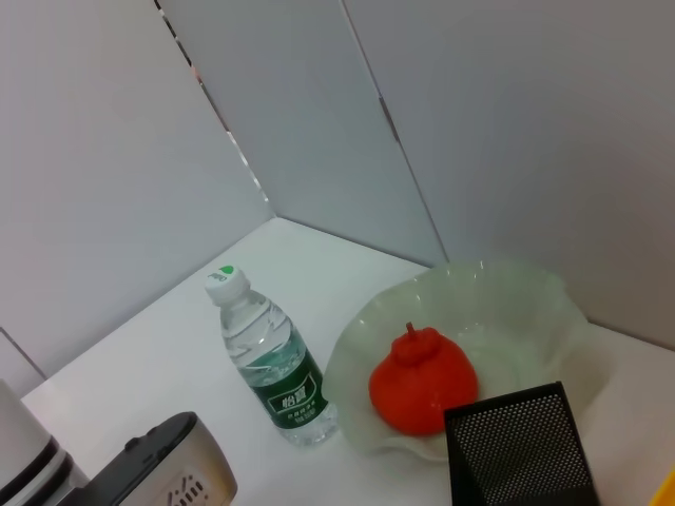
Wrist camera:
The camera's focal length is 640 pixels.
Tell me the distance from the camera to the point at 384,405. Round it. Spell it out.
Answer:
Fifty-one centimetres.
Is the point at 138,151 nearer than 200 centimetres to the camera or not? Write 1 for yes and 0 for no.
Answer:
1
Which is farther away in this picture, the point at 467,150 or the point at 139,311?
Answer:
The point at 139,311.
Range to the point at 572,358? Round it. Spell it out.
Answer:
Forty-eight centimetres.
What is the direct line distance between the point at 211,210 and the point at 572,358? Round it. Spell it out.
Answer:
Sixty-one centimetres.
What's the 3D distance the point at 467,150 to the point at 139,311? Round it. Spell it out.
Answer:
Fifty-nine centimetres.
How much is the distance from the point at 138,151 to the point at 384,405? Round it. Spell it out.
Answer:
Fifty-four centimetres.
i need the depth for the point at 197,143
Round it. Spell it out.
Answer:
Ninety-one centimetres.
